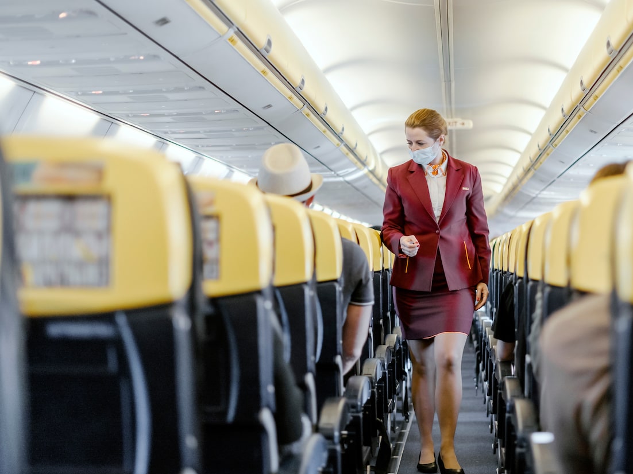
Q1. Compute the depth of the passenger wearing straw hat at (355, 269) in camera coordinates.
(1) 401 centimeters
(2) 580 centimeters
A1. 1

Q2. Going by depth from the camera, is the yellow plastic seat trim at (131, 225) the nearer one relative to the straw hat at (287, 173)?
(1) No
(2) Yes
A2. 2

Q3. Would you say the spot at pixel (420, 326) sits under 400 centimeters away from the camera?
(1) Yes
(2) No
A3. 2

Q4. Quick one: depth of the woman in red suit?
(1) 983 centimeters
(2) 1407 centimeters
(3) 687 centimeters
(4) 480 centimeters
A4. 4

